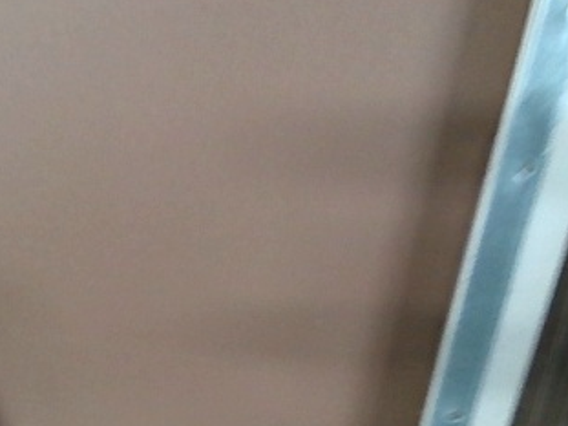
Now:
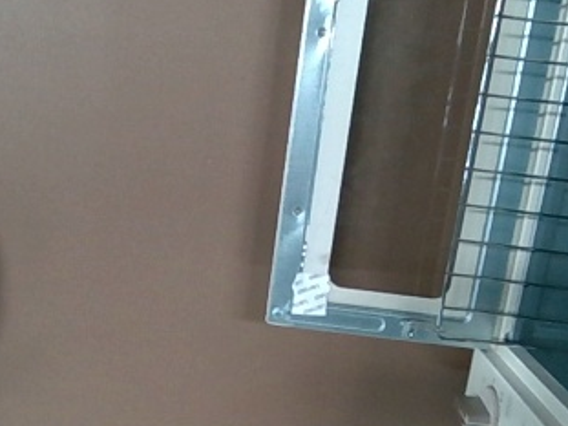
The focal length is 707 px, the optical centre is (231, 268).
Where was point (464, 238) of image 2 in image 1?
out of view
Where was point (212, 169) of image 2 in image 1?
[323, 330]
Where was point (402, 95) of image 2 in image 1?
out of view
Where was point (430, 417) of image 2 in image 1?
out of view
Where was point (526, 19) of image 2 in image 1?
out of view
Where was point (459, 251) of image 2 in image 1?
out of view
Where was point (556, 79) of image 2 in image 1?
out of view
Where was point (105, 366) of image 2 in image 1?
out of view
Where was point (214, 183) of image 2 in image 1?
[324, 349]
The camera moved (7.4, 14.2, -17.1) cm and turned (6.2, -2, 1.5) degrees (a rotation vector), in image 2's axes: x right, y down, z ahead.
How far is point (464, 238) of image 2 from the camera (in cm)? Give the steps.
Same point in image 1: out of view, so can't triangulate
Depth ≈ 49.2 cm
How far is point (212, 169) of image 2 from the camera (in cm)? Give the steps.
Same point in image 1: (323, 330)
Lens distortion: small
Without the rotation = (323, 330) rotated by (-6.2, 2, -1.5) degrees = (353, 406)
Disparity in y = 406 - 169 = 237 px
Pixels from centre = 406 - 268 = 138 px
Depth = (focal length * move down - pixels from centre * move ahead) / disparity = (707 * 14.2 - 138 * (-17.1)) / 237 = (10039.4 - (-2359.8)) / 237 = 12399.2 / 237 = 52.3 cm
